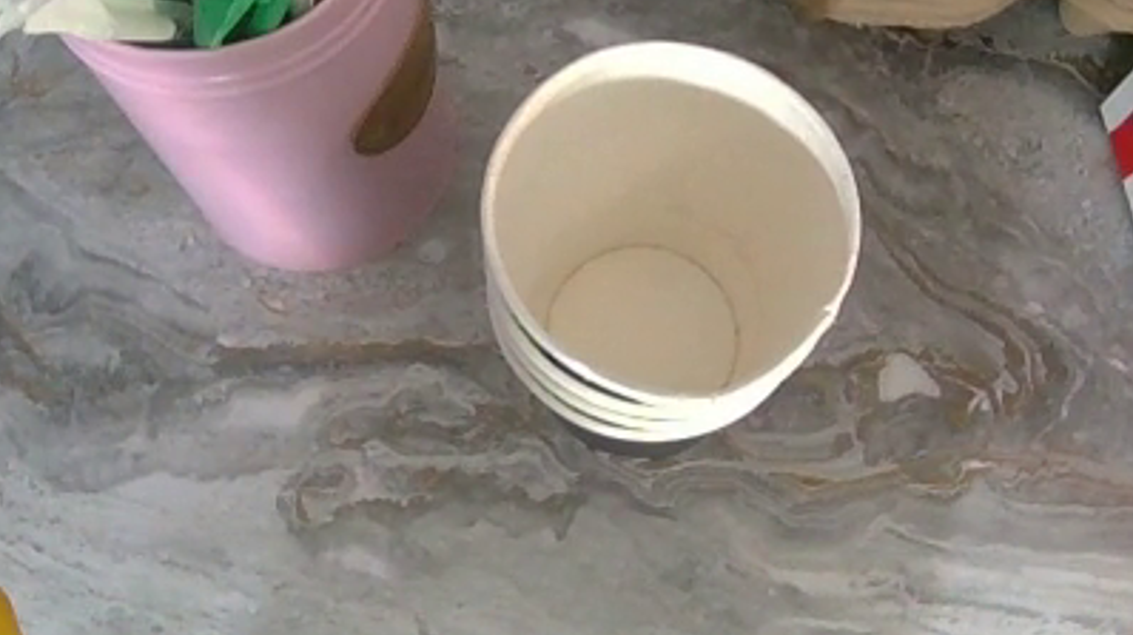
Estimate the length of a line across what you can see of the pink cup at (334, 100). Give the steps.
True size ≈ 9.3 cm
Endpoints: (169, 169), (437, 58)
Apparent size = √((437 − 169)² + (169 − 58)²) = 290 px
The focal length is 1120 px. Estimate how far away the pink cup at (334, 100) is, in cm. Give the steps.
Distance from the camera = focal length × true size / apparent size = 1120 × 9.3 / 290 = 35.9 cm
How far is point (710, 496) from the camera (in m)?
0.39
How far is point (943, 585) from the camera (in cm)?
37.4
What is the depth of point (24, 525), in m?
0.39
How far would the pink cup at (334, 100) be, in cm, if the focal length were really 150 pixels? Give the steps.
Distance from the camera = focal length × true size / apparent size = 150 × 9.3 / 290 = 4.8 cm
